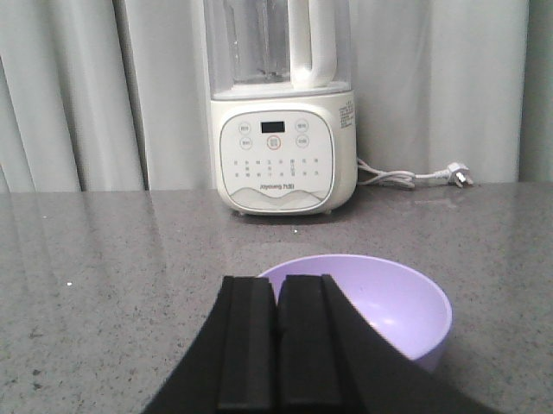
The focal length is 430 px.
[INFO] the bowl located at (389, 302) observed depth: 31cm
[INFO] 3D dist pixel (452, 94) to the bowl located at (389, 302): 47cm
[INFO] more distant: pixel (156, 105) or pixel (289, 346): Pixel (156, 105)
